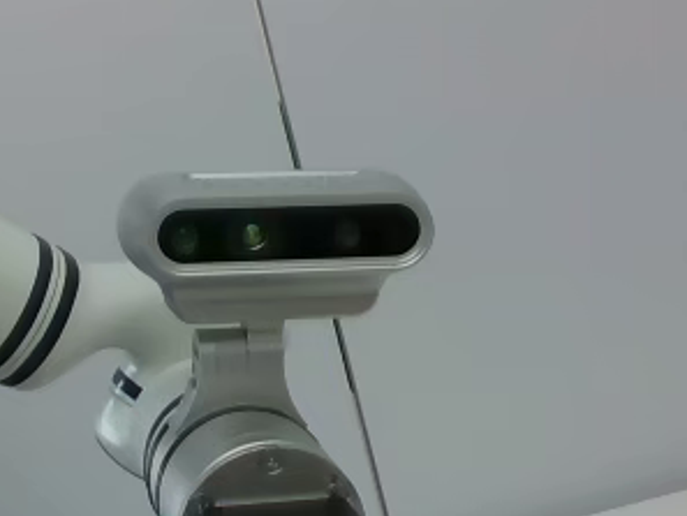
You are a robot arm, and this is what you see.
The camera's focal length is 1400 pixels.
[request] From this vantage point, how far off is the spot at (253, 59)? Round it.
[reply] about 84 cm
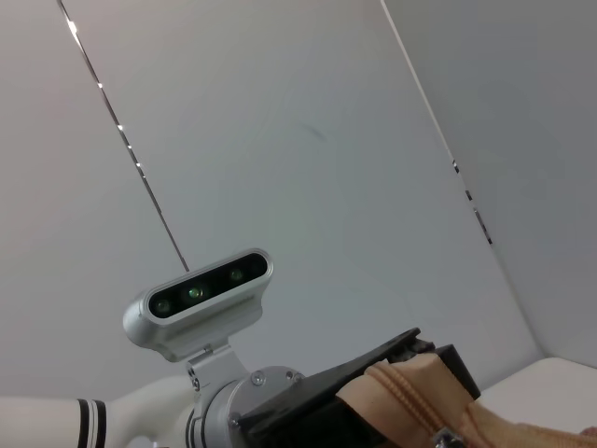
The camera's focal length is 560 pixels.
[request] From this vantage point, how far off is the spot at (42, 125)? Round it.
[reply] about 71 cm
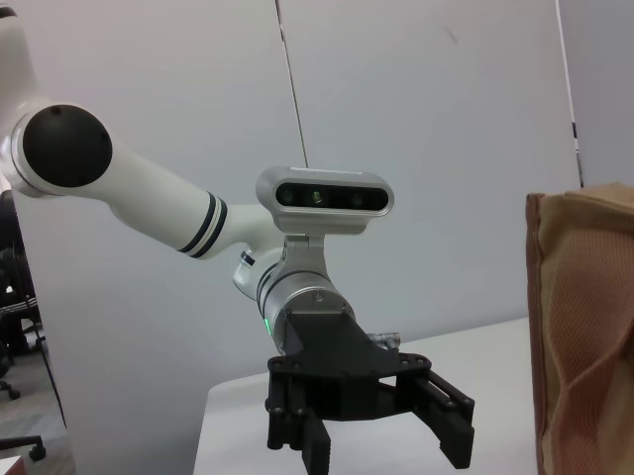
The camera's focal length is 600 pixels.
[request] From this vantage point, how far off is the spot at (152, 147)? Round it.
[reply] about 81 cm
